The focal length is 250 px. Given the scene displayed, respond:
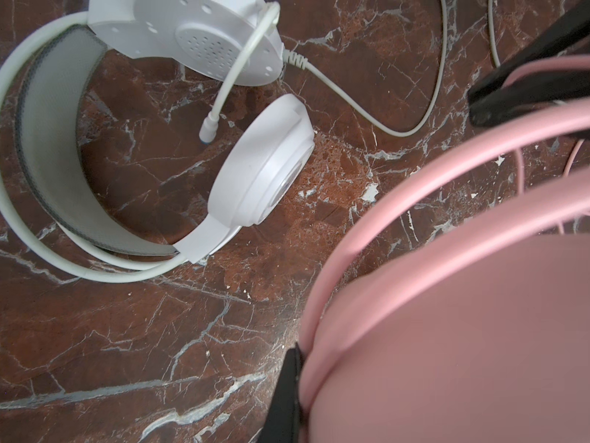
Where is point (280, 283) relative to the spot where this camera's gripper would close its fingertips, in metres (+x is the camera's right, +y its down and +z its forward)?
(-0.016, 0.005, 0.144)

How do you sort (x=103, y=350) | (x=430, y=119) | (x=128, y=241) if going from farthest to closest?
(x=430, y=119) > (x=103, y=350) > (x=128, y=241)

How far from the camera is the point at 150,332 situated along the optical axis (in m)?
0.225

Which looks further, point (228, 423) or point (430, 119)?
point (430, 119)

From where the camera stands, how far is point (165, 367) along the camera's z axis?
0.742ft

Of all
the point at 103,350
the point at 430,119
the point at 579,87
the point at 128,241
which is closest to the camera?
the point at 579,87

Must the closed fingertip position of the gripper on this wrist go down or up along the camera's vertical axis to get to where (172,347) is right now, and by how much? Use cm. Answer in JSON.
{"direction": "down", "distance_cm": 5.4}

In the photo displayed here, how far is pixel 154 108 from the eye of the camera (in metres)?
0.227

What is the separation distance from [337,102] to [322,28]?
7.0 centimetres

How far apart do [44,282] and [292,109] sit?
0.245 meters

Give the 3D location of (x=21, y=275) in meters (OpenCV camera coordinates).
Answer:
(-0.225, 0.042, 0.214)

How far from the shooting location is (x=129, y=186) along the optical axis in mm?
224

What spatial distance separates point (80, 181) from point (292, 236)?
0.595 feet

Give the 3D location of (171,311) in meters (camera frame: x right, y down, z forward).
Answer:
(-0.110, 0.075, 0.227)

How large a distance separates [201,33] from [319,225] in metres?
0.166

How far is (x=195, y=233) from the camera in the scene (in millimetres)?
176

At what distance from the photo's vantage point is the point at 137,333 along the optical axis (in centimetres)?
22.4

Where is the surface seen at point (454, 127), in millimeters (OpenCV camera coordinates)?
(173, -95, 262)

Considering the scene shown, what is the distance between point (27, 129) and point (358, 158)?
0.258 meters

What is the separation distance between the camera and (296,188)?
0.241m

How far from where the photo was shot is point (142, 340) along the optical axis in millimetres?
224

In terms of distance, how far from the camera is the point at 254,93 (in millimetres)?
237

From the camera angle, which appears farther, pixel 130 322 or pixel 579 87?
pixel 130 322

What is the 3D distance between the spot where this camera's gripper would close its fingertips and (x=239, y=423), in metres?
0.194

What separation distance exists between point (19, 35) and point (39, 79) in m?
0.086

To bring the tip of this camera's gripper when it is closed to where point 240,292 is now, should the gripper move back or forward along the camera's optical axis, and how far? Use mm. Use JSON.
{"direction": "forward", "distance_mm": 140}

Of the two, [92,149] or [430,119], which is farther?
[430,119]
